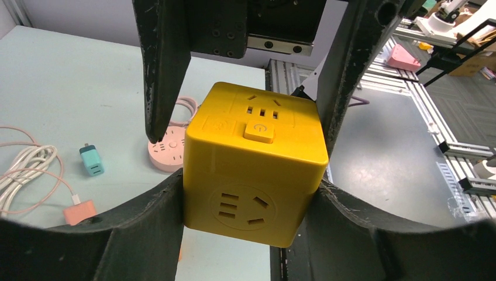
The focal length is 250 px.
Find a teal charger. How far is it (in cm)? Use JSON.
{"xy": [92, 160], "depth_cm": 46.2}
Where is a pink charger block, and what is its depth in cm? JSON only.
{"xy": [402, 61], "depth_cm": 94.6}
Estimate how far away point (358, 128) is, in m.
0.718
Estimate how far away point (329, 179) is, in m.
0.589
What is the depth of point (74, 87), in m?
0.601
